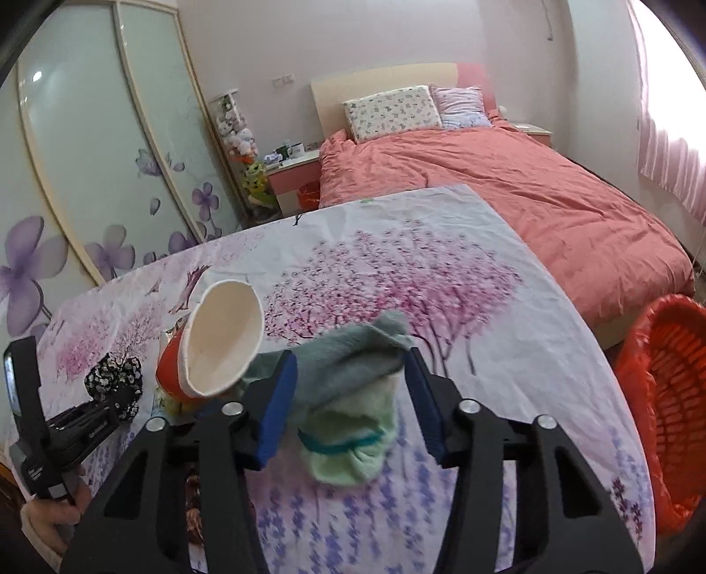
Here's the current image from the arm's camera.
<question>Tell me the distance from the viewpoint to the spot at pixel (306,352).</question>
<answer>approx. 14.0 cm</answer>
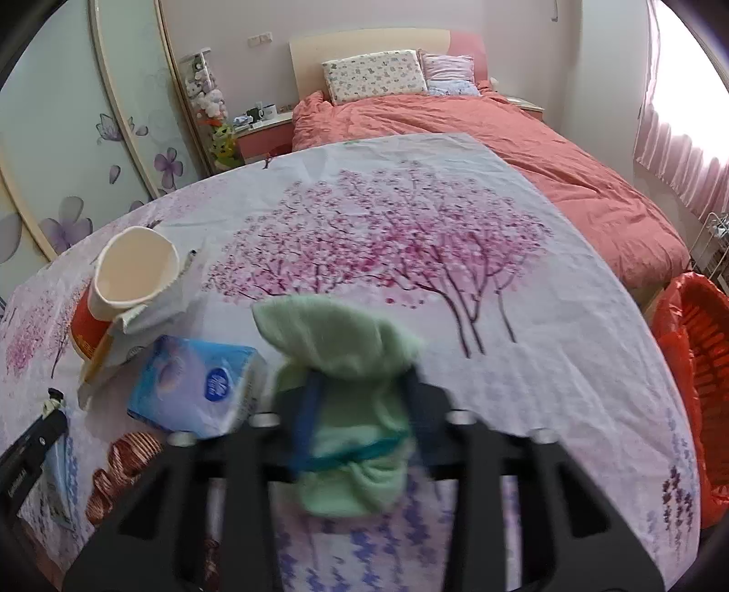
<question>Tell me the distance from the viewpoint to the spot at pixel (177,99).</question>
<answer>approx. 131.2 cm</answer>
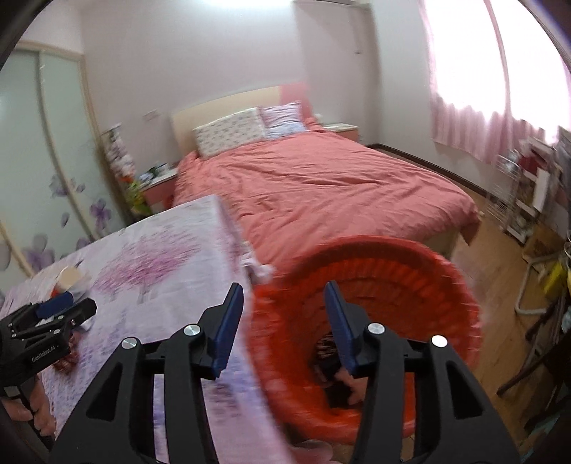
<question>Tell me the distance from the viewpoint to the spot at pixel (360,231).</question>
<answer>approx. 70.0 cm</answer>
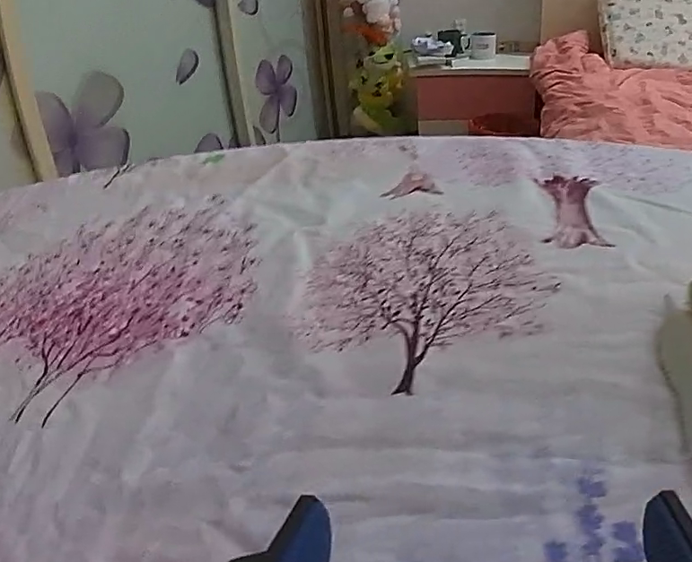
<question>Tell me the distance from the viewpoint to the spot at pixel (52,152).</question>
<answer>approx. 89.1 cm</answer>
